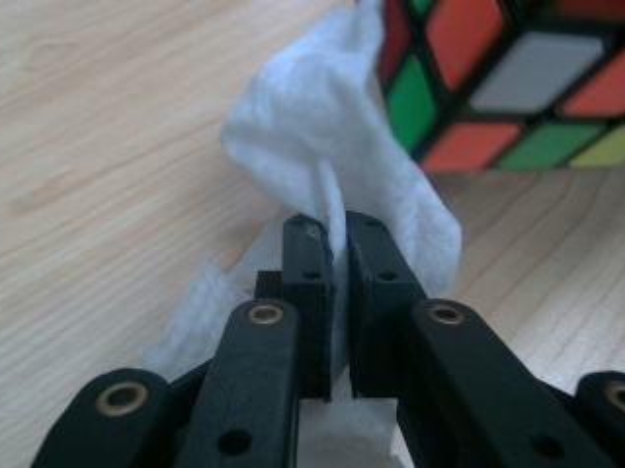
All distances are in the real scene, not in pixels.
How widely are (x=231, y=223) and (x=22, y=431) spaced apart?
0.074 m

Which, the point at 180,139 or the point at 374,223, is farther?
the point at 180,139

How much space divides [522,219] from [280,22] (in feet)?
0.401

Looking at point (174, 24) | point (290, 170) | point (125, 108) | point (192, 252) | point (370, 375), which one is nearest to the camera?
point (370, 375)

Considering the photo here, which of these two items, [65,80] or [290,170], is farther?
[65,80]

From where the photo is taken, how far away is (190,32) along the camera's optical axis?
16.8 centimetres

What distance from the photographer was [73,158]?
0.134 meters

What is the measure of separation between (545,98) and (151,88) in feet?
0.425

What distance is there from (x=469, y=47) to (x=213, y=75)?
11.5cm

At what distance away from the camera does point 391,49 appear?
85 millimetres

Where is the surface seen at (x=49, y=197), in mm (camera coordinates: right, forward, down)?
(-81, 126, -11)

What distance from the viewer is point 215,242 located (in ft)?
0.411

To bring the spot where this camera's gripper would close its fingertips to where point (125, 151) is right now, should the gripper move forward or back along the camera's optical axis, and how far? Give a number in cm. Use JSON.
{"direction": "forward", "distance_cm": 2.4}

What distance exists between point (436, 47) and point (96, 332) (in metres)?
0.104

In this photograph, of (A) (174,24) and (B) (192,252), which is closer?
(B) (192,252)

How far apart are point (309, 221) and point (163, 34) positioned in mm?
120

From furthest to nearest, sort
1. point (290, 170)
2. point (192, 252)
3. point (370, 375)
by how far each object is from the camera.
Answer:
point (192, 252) > point (290, 170) > point (370, 375)

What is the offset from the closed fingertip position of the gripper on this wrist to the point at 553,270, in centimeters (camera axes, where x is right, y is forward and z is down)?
(7.0, 1.9, 0.3)

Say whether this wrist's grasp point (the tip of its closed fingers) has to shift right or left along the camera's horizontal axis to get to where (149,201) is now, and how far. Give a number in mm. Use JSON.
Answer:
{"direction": "left", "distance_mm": 55}

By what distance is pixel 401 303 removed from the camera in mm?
72

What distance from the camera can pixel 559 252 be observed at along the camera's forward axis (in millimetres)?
136

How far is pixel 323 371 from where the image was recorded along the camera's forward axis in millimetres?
74

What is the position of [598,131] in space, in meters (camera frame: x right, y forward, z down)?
(0.056, 0.085, -0.020)

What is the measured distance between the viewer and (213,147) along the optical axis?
142 mm

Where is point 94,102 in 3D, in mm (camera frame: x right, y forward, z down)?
(-77, 146, -47)

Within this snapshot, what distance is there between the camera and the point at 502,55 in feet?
0.202

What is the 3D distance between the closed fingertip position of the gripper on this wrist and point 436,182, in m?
0.055
